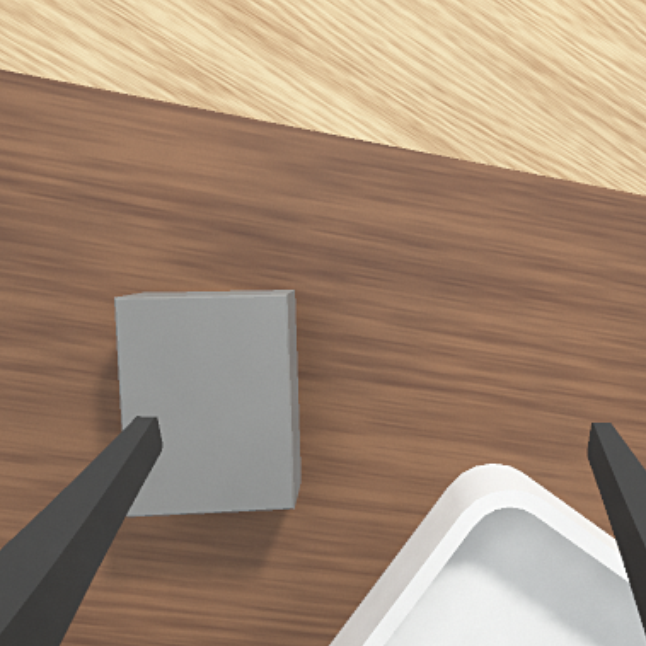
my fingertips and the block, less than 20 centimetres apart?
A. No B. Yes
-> B
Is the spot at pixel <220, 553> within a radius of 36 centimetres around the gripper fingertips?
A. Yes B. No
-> A
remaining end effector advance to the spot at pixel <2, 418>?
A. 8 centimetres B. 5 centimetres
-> A
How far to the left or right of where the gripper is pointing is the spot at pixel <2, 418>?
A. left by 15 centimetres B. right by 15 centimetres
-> A
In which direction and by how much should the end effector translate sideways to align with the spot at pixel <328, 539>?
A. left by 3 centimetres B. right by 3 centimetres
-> A
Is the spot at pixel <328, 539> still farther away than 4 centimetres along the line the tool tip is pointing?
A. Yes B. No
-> A
